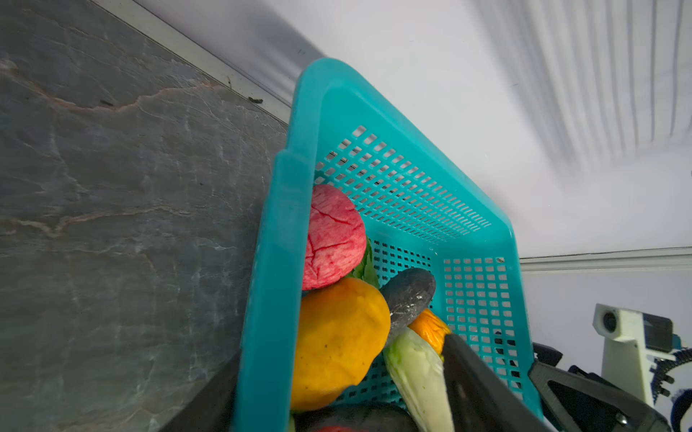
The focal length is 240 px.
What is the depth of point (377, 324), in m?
0.170
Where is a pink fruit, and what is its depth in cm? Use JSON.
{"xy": [337, 239], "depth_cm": 16.5}
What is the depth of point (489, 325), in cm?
31.2
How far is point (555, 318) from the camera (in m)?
0.637
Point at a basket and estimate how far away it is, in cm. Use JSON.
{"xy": [436, 225], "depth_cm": 29.8}
